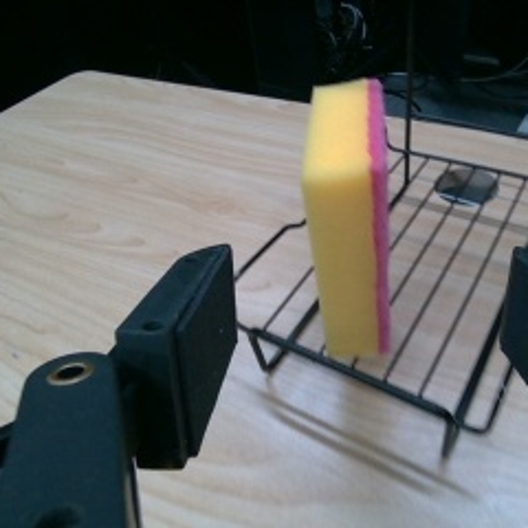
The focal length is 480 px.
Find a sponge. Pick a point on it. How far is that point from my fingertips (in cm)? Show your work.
Where the fingertips would meet: pixel (368, 300), depth ≈ 11.2 cm
Sponge: pixel (344, 181), depth ≈ 16.1 cm
Forward = object depth − fingertip depth = 16.1 − 11.2 = 4.9 cm
Right of the fingertips ≈ -0.4 cm
Down from the fingertips ≈ -3.6 cm
Straight-line distance = √(forward² + right² + down²) = √(4.9² + (-0.4)² + (-3.6)²) = 6.1 cm
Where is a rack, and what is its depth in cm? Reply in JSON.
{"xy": [474, 210], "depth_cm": 35.5}
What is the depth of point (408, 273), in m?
0.32
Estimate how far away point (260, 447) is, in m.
0.24
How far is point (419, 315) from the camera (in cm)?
29.3
